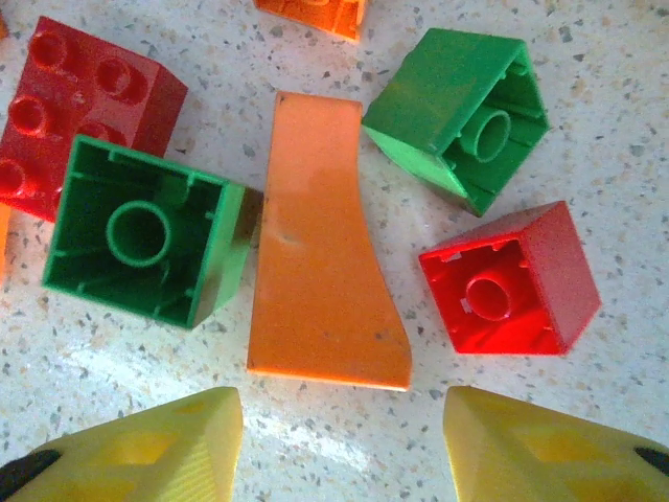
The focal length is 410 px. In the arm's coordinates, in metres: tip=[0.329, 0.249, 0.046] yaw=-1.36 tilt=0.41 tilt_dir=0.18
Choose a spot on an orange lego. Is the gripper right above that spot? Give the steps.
Orange lego: pixel (326, 323)
Spot straight below the gripper: (339, 362)
Offset right in the picture ≈ -0.003 m
Offset up in the picture ≈ 0.019 m
Picture right, in the arm's axes = (cos(yaw), sin(yaw)) = (cos(-1.36), sin(-1.36)) = (0.209, -0.978)
Picture up, in the arm's axes = (-sin(yaw), cos(yaw)) = (0.978, 0.209)
Move = offset right × picture right + offset up × picture up = -0.003 × (0.209, -0.978) + 0.019 × (0.978, 0.209) = (0.018, 0.007) m
Goal = tip + move = (0.329, 0.249) + (0.018, 0.007) = (0.347, 0.256) m
Length of the move = √(0.018² + 0.007²) = 0.019 m
Lined up (within 0.02 m)? 0.019 < 0.02, so yes
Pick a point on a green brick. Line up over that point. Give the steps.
Green brick: pixel (458, 117)
Spot straight below the gripper: (339, 362)
Offset right in the picture ≈ 0.026 m
Offset up in the picture ≈ 0.065 m
Picture right, in the arm's axes = (cos(yaw), sin(yaw)) = (cos(-1.36), sin(-1.36)) = (0.209, -0.978)
Picture up, in the arm's axes = (-sin(yaw), cos(yaw)) = (0.978, 0.209)
Move = offset right × picture right + offset up × picture up = 0.026 × (0.209, -0.978) + 0.065 × (0.978, 0.209) = (0.069, -0.012) m
Goal = tip + move = (0.329, 0.249) + (0.069, -0.012) = (0.398, 0.237) m
Length of the move = √(0.069² + (-0.012)²) = 0.070 m
Lined up to begin with (within 0.02 m)? 0.070 ≥ 0.02, so no
